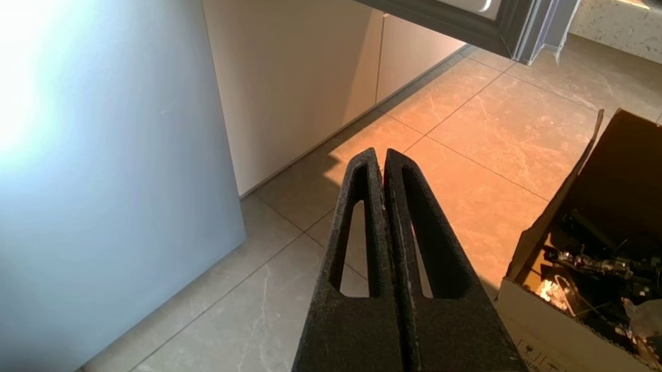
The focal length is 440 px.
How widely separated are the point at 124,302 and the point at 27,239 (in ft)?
0.95

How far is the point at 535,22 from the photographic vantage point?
1.090ft

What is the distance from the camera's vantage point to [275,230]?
121.4cm

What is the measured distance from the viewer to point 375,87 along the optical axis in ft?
4.61

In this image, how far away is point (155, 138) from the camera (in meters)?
0.79

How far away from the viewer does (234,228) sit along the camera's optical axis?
3.620ft

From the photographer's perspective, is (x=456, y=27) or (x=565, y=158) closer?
(x=456, y=27)

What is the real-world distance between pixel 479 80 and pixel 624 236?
0.87m

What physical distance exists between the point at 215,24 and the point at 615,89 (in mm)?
1588

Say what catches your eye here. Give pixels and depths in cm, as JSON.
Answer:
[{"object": "tiled floor", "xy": [453, 135], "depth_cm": 148.9}]

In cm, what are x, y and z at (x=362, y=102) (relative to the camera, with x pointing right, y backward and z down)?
(9.9, -138.6, -26.8)

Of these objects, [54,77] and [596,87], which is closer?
[54,77]

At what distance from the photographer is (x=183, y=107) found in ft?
2.63

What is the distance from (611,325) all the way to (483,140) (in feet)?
2.28

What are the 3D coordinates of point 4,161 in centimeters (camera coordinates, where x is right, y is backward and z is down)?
(-45.6, -61.9, -3.4)

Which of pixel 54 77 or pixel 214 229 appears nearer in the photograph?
pixel 54 77

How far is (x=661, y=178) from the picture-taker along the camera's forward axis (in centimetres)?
95.3

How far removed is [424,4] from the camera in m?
0.40
